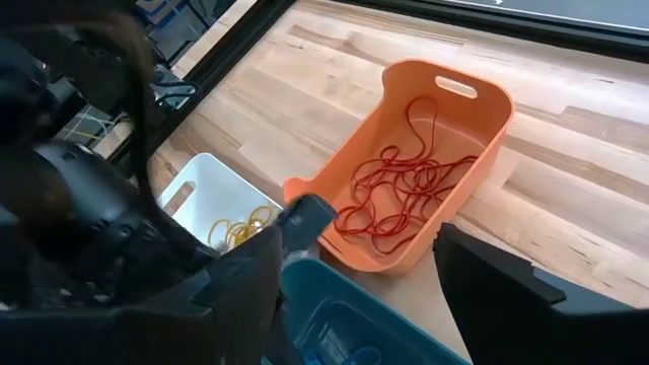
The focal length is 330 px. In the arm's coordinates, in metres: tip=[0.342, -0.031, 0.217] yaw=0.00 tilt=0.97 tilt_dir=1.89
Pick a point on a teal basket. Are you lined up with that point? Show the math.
Teal basket: at (343, 324)
Spot straight below the gripper: (454, 326)
Gap right in the picture ~ -0.102 m
Gap up in the picture ~ 0.006 m
Picture right, in the arm's axes = (cos(yaw), sin(yaw)) = (cos(0.00), sin(0.00)) = (1.000, 0.000)
Picture up, in the arm's axes = (-sin(yaw), cos(yaw)) = (0.000, 1.000)
Move = gap right * picture right + gap up * picture up = -0.102 * (1.000, 0.000) + 0.006 * (0.000, 1.000) = (-0.102, 0.006) m
Goal = tip + move = (0.342, -0.031) + (-0.102, 0.006) = (0.240, -0.025) m
Length of the move = sqrt((-0.102)**2 + 0.006**2) = 0.102 m
Lined up (within 0.02 m)? 0.102 >= 0.02, so no
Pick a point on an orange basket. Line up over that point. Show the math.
Orange basket: at (458, 107)
Spot straight below the gripper: (454, 326)
Gap right in the picture ~ 0.046 m
Gap up in the picture ~ 0.203 m
Picture right, in the arm's axes = (cos(yaw), sin(yaw)) = (cos(0.00), sin(0.00)) = (1.000, 0.000)
Picture up, in the arm's axes = (-sin(yaw), cos(yaw)) = (0.000, 1.000)
Move = gap right * picture right + gap up * picture up = 0.046 * (1.000, 0.000) + 0.203 * (0.000, 1.000) = (0.046, 0.203) m
Goal = tip + move = (0.342, -0.031) + (0.046, 0.203) = (0.388, 0.172) m
Length of the move = sqrt(0.046**2 + 0.203**2) = 0.208 m
Lined up to begin with (within 0.02 m)? 0.208 >= 0.02, so no
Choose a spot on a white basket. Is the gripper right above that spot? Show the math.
White basket: at (224, 198)
Spot straight below the gripper: (454, 326)
Gap right in the picture ~ -0.257 m
Gap up in the picture ~ 0.166 m
Picture right, in the arm's axes = (cos(yaw), sin(yaw)) = (cos(0.00), sin(0.00)) = (1.000, 0.000)
Picture up, in the arm's axes = (-sin(yaw), cos(yaw)) = (0.000, 1.000)
Move = gap right * picture right + gap up * picture up = -0.257 * (1.000, 0.000) + 0.166 * (0.000, 1.000) = (-0.257, 0.166) m
Goal = tip + move = (0.342, -0.031) + (-0.257, 0.166) = (0.085, 0.135) m
Length of the move = sqrt((-0.257)**2 + 0.166**2) = 0.306 m
Lined up (within 0.02 m)? 0.306 >= 0.02, so no
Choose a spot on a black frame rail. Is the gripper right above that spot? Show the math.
Black frame rail: at (609, 41)
Spot straight below the gripper: (454, 326)
Gap right in the picture ~ 0.204 m
Gap up in the picture ~ 0.262 m
Picture right, in the arm's axes = (cos(yaw), sin(yaw)) = (cos(0.00), sin(0.00)) = (1.000, 0.000)
Picture up, in the arm's axes = (-sin(yaw), cos(yaw)) = (0.000, 1.000)
Move = gap right * picture right + gap up * picture up = 0.204 * (1.000, 0.000) + 0.262 * (0.000, 1.000) = (0.204, 0.262) m
Goal = tip + move = (0.342, -0.031) + (0.204, 0.262) = (0.546, 0.231) m
Length of the move = sqrt(0.204**2 + 0.262**2) = 0.332 m
Lined up (within 0.02 m)? 0.332 >= 0.02, so no
